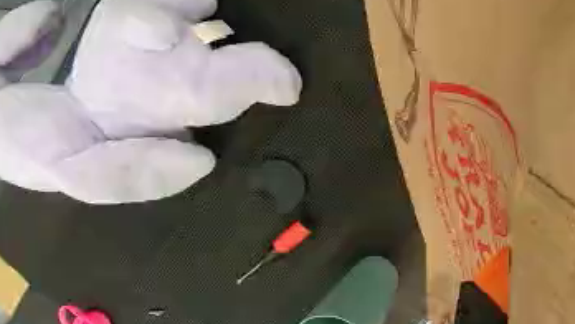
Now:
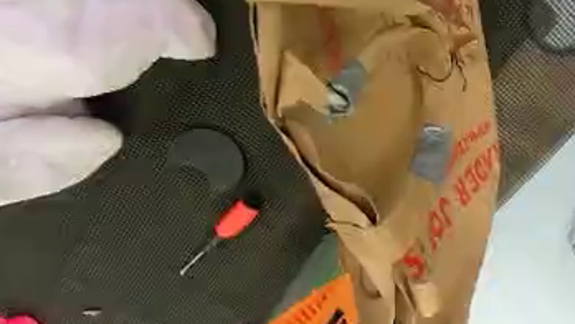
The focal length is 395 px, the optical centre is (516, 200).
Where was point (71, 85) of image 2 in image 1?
[189, 115]
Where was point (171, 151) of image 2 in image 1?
[250, 176]
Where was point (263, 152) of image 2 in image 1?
[322, 183]
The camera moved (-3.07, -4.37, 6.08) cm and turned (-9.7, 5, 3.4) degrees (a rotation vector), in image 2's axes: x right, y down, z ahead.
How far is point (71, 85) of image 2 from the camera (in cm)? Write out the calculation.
In image 1: (189, 115)
Lens distortion: too large to triangulate
Depth ≈ 32.3 cm
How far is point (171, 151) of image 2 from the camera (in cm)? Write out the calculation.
In image 1: (250, 176)
Lens distortion: small
Without the rotation = (250, 176) rotated by (9.7, -5, -3.4) degrees = (187, 122)
Disparity in y = 122 - 151 = -29 px
Pixels from centre = 122 - 200 = -78 px
Depth = (focal length × move down - pixels from centre × move ahead) / disparity = (395 × (-4.37) - (-78) × 6.08) / (-29) = (-1726.15 - (-474.24)) / (-29) = -1251.91 / (-29) = 43.2 cm
